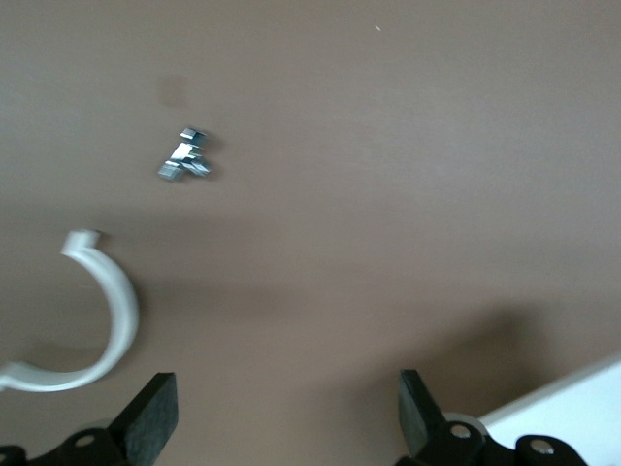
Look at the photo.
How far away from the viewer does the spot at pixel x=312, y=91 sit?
37.7 cm.
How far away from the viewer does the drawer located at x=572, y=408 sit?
28.5 cm.
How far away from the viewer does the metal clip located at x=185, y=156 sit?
36.5 cm.
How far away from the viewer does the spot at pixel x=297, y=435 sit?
44.3 cm.
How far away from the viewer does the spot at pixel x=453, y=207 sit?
41.0 cm.
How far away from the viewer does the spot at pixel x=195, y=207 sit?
38.7 cm.
